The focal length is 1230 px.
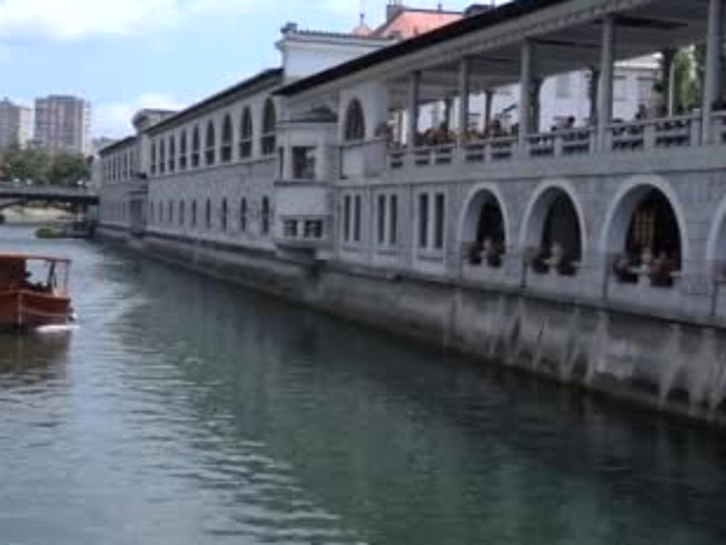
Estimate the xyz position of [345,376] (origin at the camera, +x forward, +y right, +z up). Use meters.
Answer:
(28.99, -0.42, -2.44)

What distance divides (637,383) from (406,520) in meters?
9.62

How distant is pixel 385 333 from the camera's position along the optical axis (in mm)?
37861

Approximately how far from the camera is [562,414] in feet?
78.3

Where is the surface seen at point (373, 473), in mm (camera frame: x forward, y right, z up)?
(18695, 156, -3030)

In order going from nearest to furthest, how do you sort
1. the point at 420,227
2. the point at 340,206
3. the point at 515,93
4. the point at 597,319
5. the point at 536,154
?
the point at 597,319 < the point at 536,154 < the point at 420,227 < the point at 340,206 < the point at 515,93

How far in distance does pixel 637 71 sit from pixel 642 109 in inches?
1648

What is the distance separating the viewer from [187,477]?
17866 mm

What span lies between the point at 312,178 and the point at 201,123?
29112 millimetres

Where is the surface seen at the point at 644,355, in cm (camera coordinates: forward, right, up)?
(2439, 548, -161)

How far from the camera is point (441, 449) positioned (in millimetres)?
20671

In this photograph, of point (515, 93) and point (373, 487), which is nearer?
point (373, 487)

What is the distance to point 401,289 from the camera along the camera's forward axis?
3795 centimetres

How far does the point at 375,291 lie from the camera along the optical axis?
40.1 meters

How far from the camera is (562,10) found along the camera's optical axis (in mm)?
29619

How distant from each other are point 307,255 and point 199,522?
32.1m

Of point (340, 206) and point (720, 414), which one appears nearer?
point (720, 414)

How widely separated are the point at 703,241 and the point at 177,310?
2545 centimetres

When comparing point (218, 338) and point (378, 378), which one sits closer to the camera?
point (378, 378)

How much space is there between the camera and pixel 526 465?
63.8ft

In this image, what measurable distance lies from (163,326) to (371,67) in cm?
1173

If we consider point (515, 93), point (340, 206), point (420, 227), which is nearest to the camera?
point (420, 227)

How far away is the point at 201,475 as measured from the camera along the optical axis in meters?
18.0
